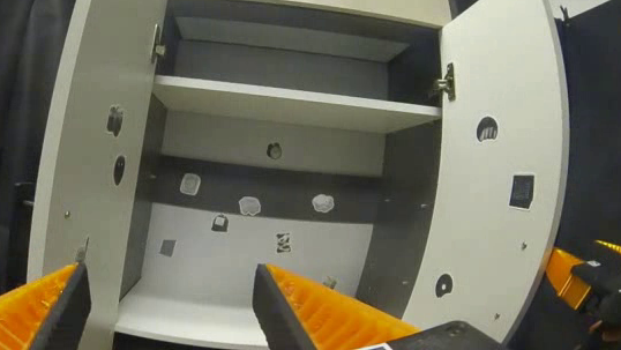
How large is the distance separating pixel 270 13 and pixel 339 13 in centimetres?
11.3

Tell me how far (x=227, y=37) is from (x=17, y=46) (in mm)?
551

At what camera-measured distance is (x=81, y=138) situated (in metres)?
0.269

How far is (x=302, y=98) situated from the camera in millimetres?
530

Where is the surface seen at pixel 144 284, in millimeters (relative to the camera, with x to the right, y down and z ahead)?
(-334, 288, 721)

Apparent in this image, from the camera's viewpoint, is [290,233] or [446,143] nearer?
[446,143]

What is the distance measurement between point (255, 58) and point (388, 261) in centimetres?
54.1

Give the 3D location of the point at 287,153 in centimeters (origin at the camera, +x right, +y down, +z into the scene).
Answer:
(-4.7, -5.2, 77.6)

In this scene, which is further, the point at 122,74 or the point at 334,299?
the point at 122,74

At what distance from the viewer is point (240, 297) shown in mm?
764

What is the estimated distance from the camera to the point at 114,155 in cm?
36.4

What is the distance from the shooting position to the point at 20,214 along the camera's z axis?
26.41 inches

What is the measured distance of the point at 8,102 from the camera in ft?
2.117

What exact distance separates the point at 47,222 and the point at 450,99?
21.57 inches

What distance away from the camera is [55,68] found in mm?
699

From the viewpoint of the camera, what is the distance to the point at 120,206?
416 millimetres

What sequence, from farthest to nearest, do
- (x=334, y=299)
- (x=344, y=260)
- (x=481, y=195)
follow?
(x=344, y=260), (x=481, y=195), (x=334, y=299)

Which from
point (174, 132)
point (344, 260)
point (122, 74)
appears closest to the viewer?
point (122, 74)

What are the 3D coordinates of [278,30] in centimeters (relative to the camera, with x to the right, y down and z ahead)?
(-4.6, -29.0, 61.7)

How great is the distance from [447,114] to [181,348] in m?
0.732

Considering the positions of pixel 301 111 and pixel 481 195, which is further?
pixel 301 111

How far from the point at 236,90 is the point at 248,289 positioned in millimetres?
496

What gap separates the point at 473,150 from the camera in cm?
47.8
